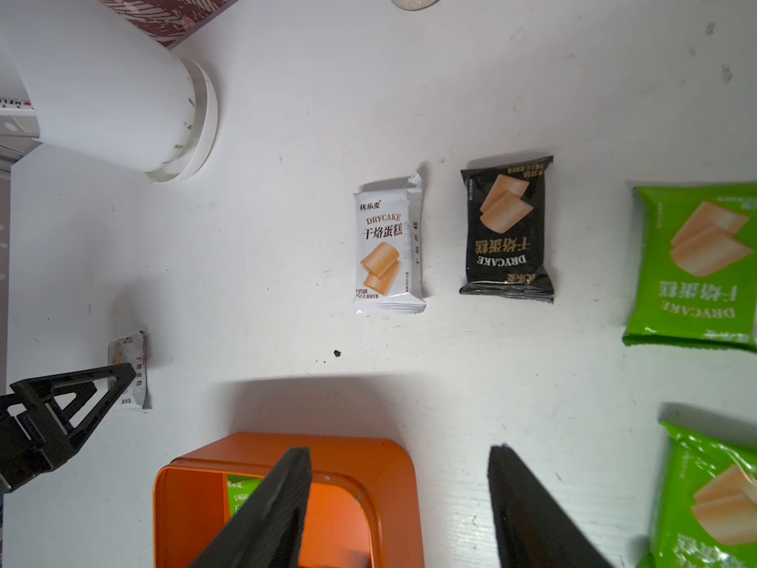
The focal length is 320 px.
Prompt: If the black packet seen at 506,270 is tapped gently on its left side as the camera sees it, so it shifts a bit, are the green cookie packet seen at 699,280 and the black packet seen at 506,270 closer together or further apart afterwards?
Response: closer together

Prompt: Sweeping your eyes across this photo in one direction, from which side, left or right, should you start so that the white packet seen at 387,290 is seen before the black packet seen at 506,270?
Response: left

Prompt: Turned a quarter turn clockwise, would the green cookie packet seen at 699,280 sit above the white packet seen at 387,290 in the picture?
Response: no

